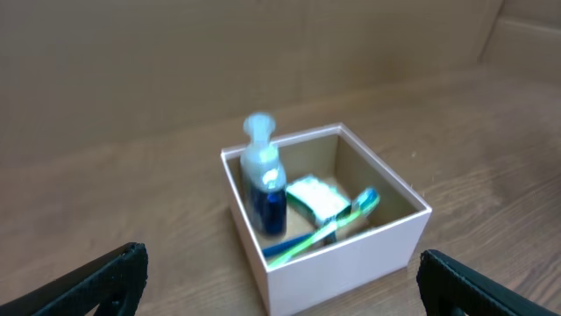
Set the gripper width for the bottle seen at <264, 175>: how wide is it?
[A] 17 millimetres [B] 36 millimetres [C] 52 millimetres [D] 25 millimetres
[C]
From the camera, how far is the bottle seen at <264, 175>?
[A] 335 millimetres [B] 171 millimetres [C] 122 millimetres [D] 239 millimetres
[A]
